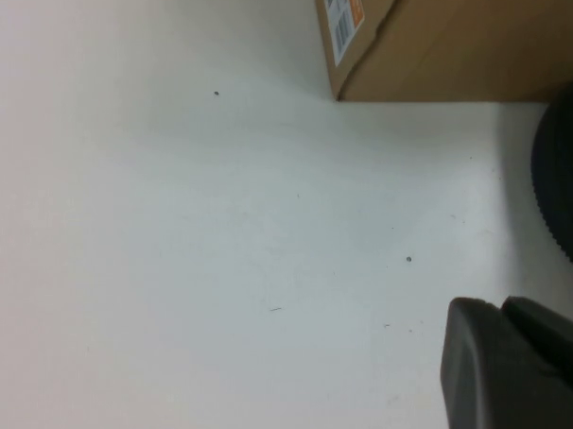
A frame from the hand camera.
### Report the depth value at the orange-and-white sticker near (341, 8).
~33.1 cm

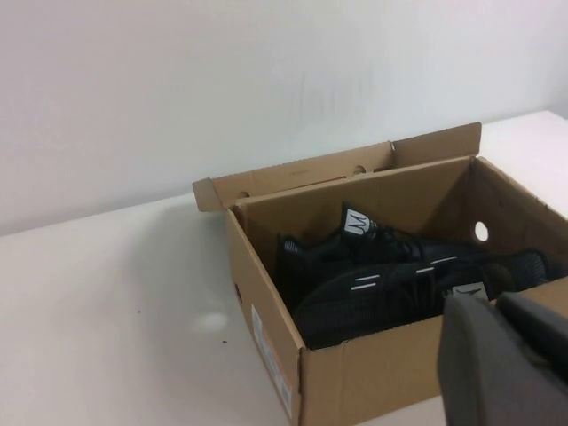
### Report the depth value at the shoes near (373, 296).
~50.8 cm

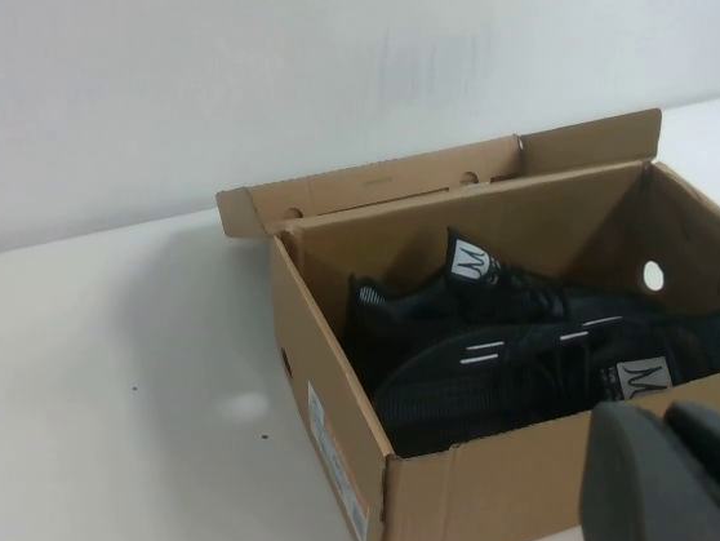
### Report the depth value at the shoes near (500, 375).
~48.6 cm

